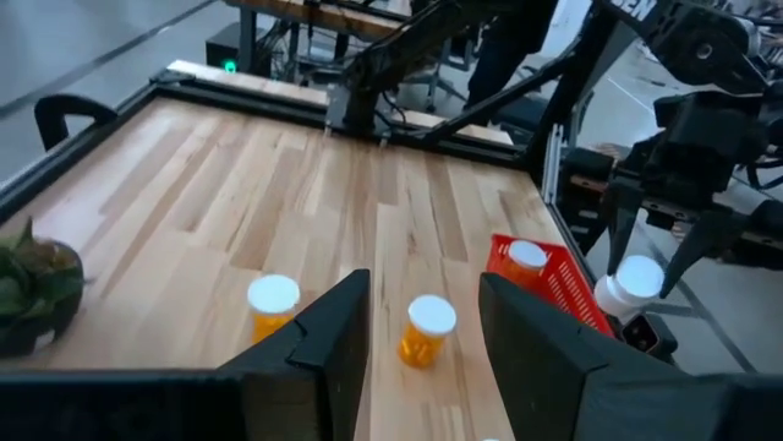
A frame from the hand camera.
1. Is the round white cap near (431, 310) beyond where the jaws end up after a 10cm advance along their pointing direction? Format: JSON
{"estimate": true}
2. pointing at the round white cap near (431, 310): required horizontal and vertical move
[cm] No need to be exact. Format: JSON Use signs: + is right and down.
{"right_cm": 2, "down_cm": 15}
